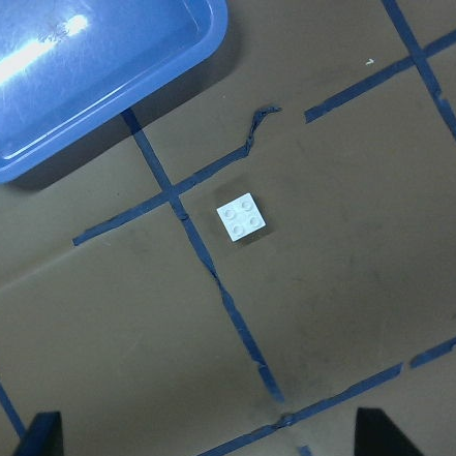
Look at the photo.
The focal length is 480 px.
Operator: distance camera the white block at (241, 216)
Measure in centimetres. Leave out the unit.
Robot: 41.0
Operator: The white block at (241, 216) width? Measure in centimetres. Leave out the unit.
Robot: 3.1
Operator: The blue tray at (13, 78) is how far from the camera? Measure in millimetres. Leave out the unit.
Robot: 436
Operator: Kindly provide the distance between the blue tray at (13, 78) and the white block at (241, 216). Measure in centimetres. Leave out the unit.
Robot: 24.1
